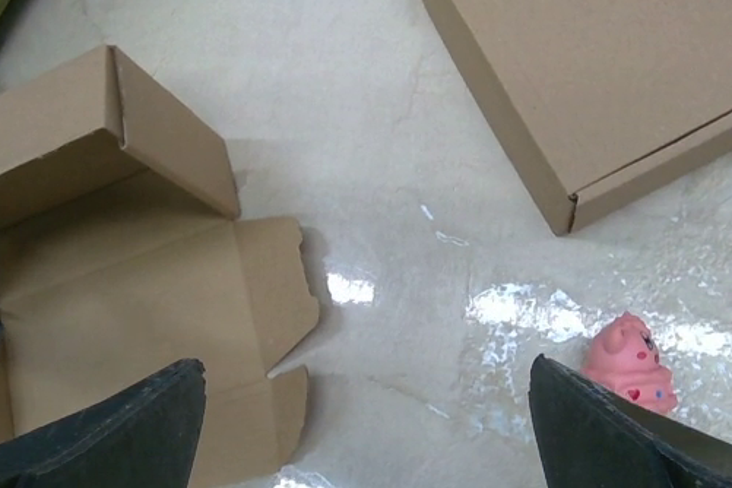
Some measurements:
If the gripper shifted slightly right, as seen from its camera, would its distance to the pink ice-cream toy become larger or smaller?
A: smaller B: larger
A

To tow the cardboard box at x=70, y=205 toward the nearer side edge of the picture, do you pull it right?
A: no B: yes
A

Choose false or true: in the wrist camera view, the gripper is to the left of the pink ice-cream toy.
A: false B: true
B

